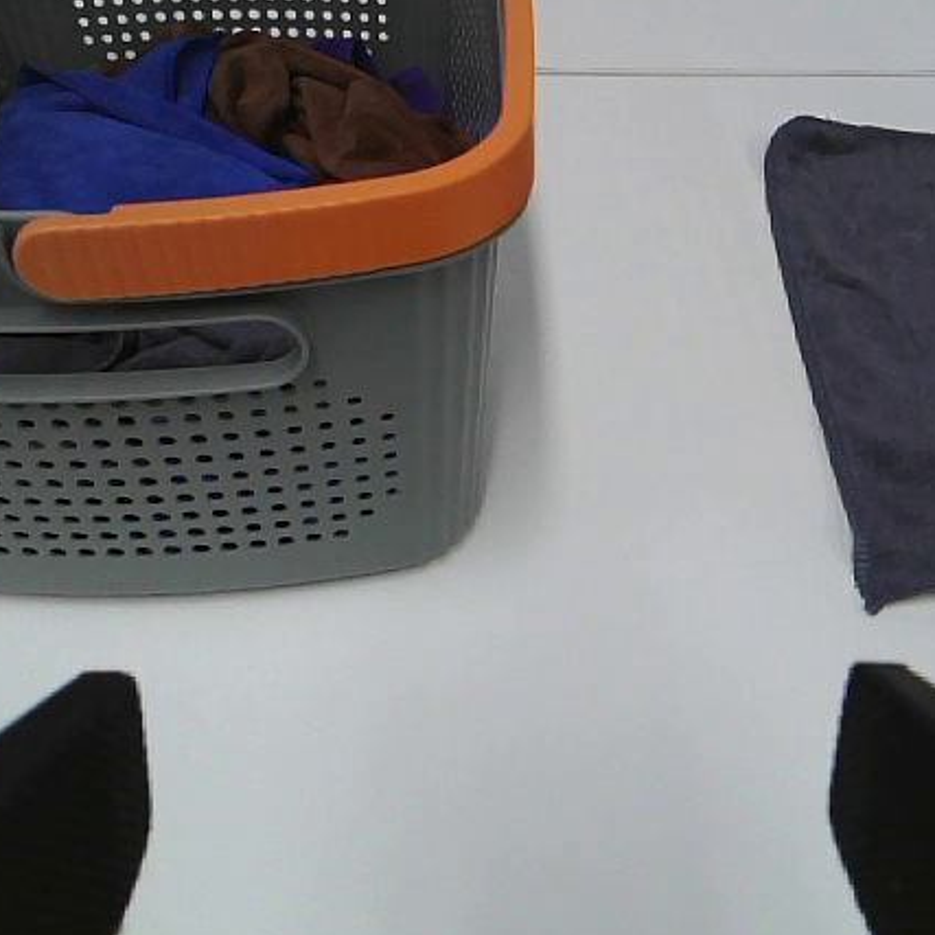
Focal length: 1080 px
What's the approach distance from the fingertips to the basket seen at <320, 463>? 0.247 metres
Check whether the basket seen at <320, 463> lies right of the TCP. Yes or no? no
